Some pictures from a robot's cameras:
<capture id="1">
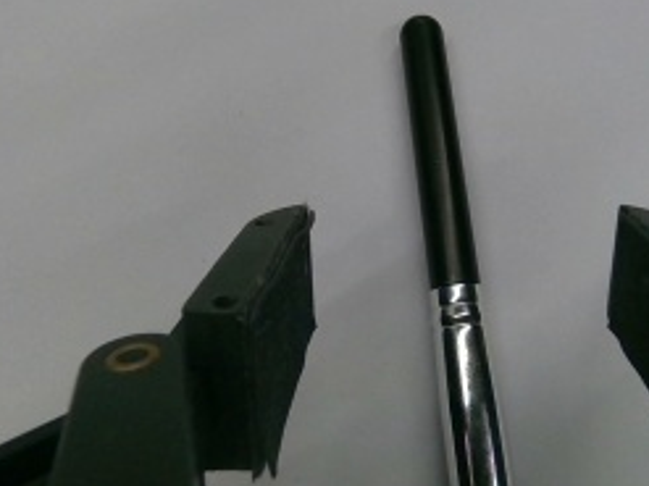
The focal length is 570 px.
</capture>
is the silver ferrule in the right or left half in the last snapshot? Right
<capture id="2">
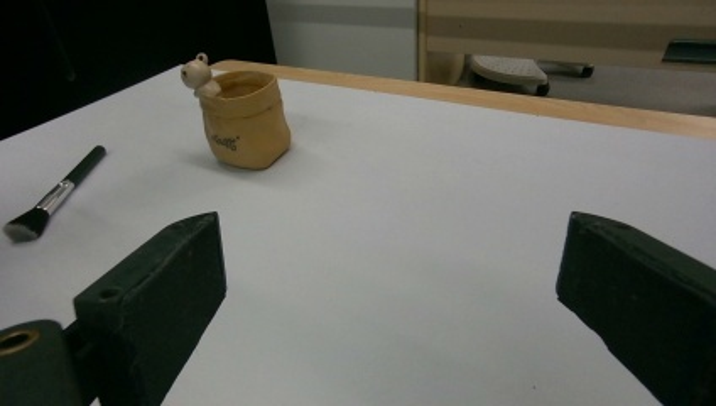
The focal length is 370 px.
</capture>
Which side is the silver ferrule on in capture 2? Left
